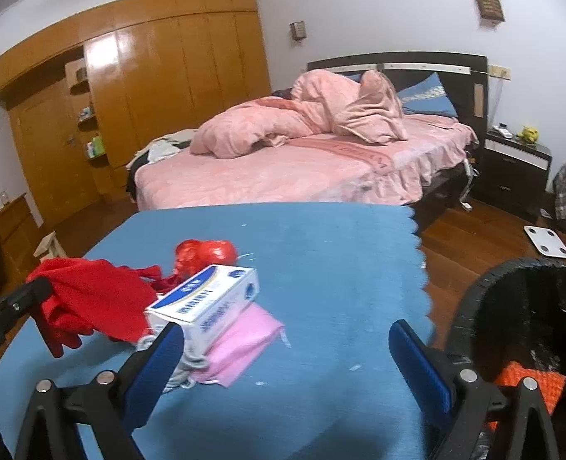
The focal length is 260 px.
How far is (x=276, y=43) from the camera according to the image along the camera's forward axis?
276.7cm

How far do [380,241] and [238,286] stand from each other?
192 millimetres

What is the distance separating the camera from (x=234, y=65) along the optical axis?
2.86m

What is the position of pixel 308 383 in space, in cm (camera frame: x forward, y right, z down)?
(17.0, 2.0, 11.7)

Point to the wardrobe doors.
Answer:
(127, 49)

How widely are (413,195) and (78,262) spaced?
103.4 cm

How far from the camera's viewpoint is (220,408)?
158 mm

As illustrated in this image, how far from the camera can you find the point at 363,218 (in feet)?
1.21

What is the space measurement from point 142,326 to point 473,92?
7.095 ft

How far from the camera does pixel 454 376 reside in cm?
5.8

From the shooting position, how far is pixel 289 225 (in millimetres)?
377

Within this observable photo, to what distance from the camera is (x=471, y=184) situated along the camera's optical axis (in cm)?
134.4

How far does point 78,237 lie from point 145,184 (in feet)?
5.69

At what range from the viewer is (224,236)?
0.38 meters

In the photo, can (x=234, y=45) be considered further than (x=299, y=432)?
Yes

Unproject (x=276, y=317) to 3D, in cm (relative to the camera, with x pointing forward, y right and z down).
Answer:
(23.4, -0.7, 8.3)

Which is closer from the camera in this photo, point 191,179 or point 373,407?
point 373,407

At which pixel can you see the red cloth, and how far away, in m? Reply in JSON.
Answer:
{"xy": [94, 299], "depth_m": 0.175}

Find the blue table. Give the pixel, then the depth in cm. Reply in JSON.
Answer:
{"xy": [327, 257], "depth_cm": 30.2}

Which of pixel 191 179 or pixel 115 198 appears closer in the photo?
pixel 191 179
